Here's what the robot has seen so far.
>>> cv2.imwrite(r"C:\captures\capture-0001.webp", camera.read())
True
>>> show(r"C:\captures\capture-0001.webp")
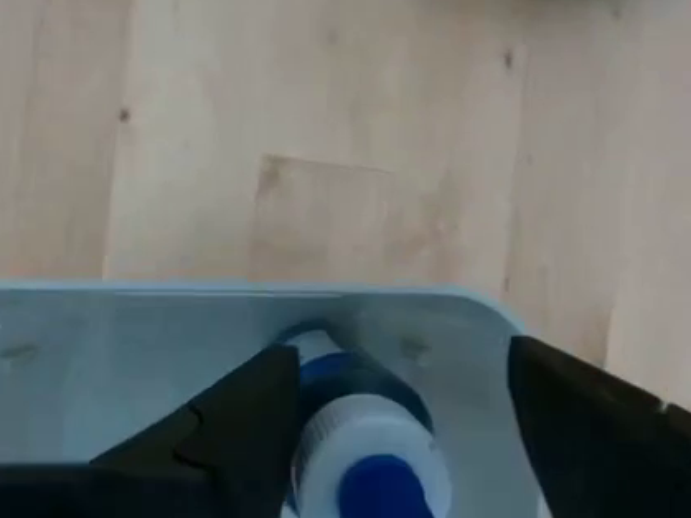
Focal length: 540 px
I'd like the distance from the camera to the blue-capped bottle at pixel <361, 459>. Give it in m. In camera coordinates, the blue-capped bottle at pixel <361, 459> has a depth of 0.089 m.
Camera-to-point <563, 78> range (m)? Measured from the camera, point <563, 78> is 0.200 m away.
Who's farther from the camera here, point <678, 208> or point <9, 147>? Of point <678, 208> and point <9, 147>, the more remote from the camera is point <678, 208>.
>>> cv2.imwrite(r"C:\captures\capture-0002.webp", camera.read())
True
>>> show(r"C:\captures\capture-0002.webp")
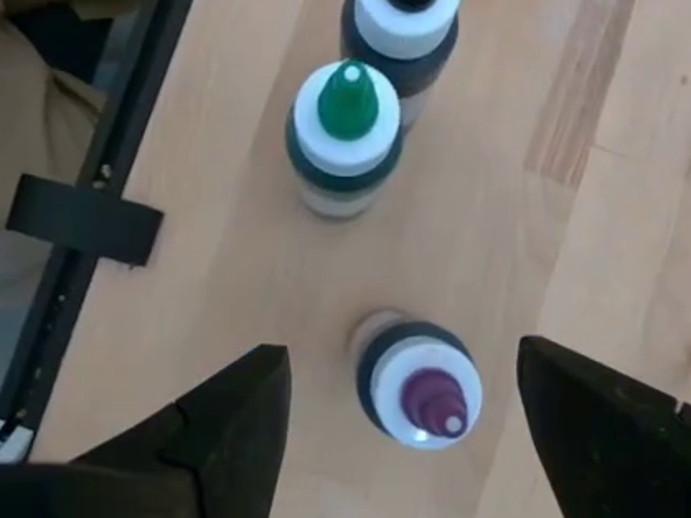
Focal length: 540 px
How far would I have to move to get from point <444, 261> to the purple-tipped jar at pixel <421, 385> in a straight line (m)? Point <444, 261> and the purple-tipped jar at pixel <421, 385> sit about 0.107 m from each other.
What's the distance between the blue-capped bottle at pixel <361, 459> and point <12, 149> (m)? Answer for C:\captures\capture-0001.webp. A string stretched from the blue-capped bottle at pixel <361, 459> to point <12, 149> would measure 0.147 m.
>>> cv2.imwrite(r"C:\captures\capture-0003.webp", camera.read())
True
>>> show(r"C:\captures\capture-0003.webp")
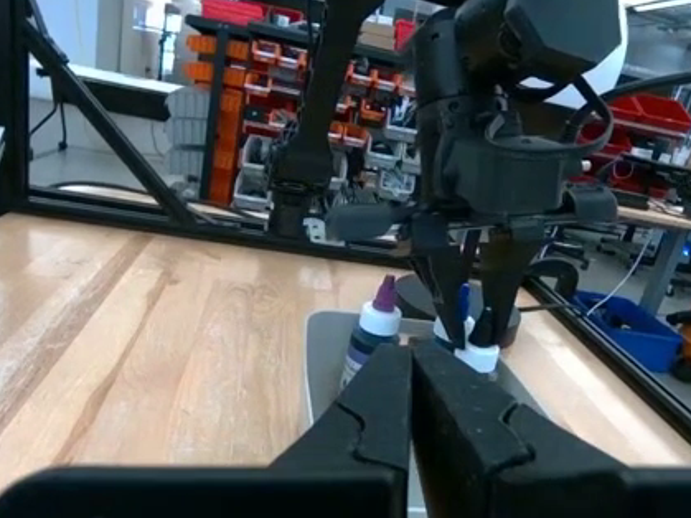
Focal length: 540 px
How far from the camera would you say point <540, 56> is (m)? From where the picture was taken, point <540, 56> is about 0.249 m away.
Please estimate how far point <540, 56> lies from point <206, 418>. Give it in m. The straight-line distance between point <540, 56> and point <206, 418> is 0.310 m.
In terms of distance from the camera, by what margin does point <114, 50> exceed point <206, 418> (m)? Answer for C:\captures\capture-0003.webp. The distance from the camera to point <114, 50> exceeds that to point <206, 418> by 4.155 m.
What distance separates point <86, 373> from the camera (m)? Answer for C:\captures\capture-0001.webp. The distance from the camera to point <86, 373> comes out to 0.167 m.
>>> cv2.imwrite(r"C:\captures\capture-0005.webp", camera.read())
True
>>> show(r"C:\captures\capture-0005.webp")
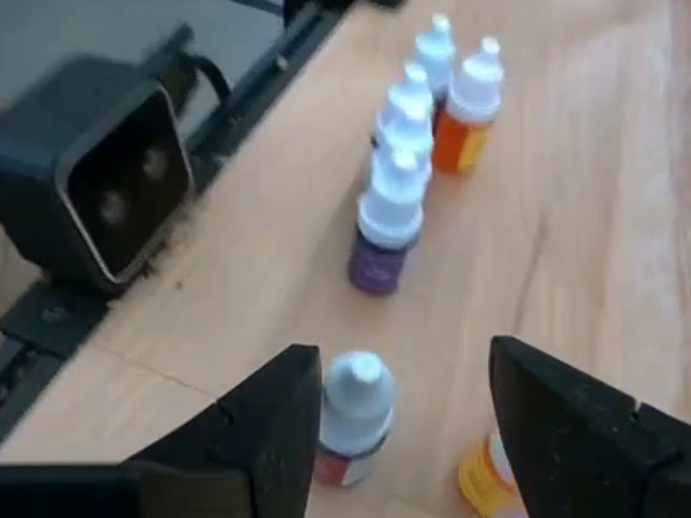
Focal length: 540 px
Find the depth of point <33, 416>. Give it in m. Seen from the camera, point <33, 416> lies at a depth of 0.133 m.
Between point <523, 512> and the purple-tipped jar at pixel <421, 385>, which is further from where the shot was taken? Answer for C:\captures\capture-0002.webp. Measured from the camera, the farther of the purple-tipped jar at pixel <421, 385> and point <523, 512> is point <523, 512>.
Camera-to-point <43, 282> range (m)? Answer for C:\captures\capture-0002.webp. Measured from the camera, point <43, 282> is 0.220 m away.
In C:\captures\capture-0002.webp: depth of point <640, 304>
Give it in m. The range from the camera to point <640, 304> is 0.225 m.
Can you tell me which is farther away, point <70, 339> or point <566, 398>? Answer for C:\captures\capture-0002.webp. Depth comparison of point <70, 339> and point <566, 398>: the farther is point <70, 339>.
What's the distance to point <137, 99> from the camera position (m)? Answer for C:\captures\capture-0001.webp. The distance from the camera to point <137, 99> comes out to 0.172 m.
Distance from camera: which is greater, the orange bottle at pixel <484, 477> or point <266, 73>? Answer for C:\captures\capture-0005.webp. Depth comparison of the orange bottle at pixel <484, 477> and point <266, 73>: the farther is point <266, 73>.
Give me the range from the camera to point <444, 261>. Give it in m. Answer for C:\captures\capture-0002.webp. In camera coordinates, point <444, 261> has a depth of 0.223 m.
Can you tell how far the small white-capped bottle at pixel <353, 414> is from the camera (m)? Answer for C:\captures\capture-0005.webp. The small white-capped bottle at pixel <353, 414> lies at roughly 0.105 m from the camera.
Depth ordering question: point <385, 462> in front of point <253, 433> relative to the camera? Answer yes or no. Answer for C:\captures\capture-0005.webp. No
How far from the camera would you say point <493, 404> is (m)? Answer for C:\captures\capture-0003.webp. The depth of point <493, 404> is 0.073 m.
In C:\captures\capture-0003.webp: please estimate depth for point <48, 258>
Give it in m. The distance from the camera to point <48, 258> comes out to 0.576 m.
